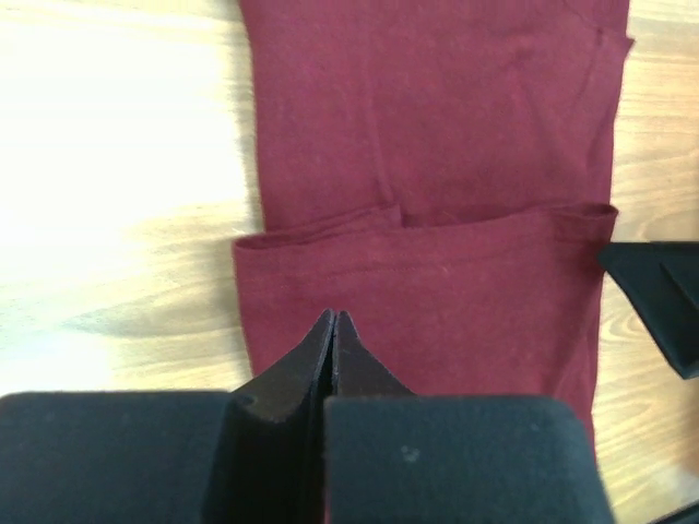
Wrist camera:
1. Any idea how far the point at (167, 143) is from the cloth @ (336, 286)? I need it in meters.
0.10 meters.
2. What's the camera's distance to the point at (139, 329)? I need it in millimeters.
200 millimeters.
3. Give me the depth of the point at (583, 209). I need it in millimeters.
276 millimeters.
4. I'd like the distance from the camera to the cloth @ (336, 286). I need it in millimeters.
220 millimeters.
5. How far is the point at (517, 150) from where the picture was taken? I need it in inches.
10 inches.
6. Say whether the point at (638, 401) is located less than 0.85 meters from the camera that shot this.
Yes.
